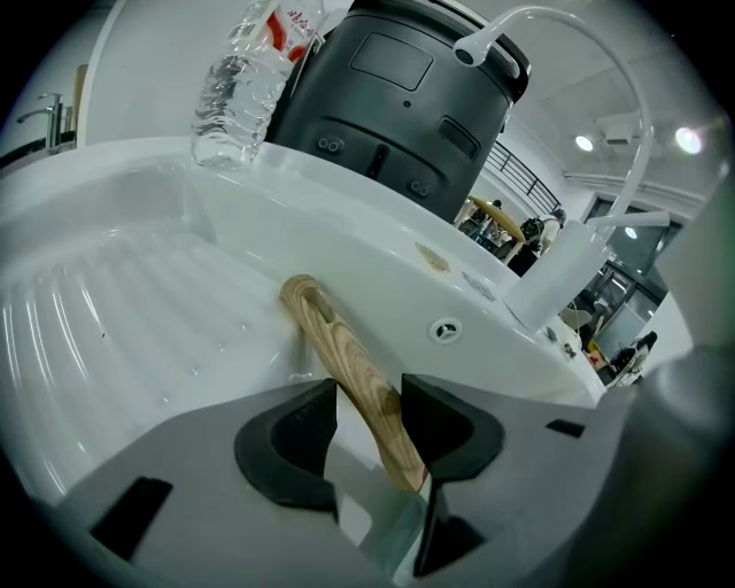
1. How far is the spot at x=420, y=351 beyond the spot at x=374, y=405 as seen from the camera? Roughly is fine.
5 centimetres
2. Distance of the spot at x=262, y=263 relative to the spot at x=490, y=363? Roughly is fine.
22 centimetres
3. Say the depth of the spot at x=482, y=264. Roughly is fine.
18 centimetres
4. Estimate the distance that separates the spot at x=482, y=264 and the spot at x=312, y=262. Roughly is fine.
18 centimetres
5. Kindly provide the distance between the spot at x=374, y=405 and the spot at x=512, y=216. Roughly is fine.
675 centimetres
